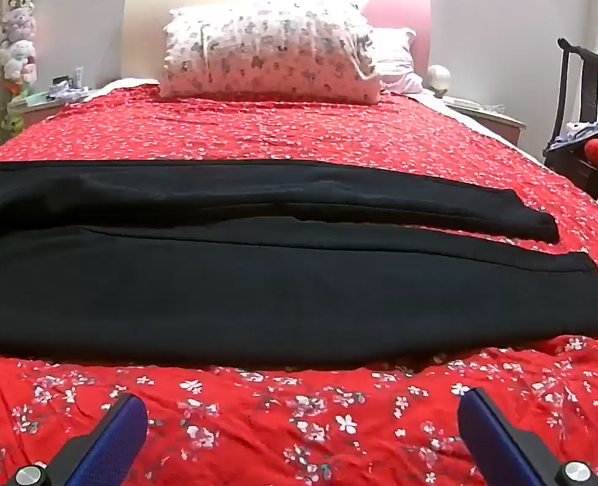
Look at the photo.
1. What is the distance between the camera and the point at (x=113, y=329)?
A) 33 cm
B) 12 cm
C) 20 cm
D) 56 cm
C)
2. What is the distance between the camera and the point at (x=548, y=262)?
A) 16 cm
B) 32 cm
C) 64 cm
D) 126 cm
B)
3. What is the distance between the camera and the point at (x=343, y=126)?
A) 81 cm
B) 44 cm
A)
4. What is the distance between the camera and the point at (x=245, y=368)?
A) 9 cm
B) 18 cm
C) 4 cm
B)
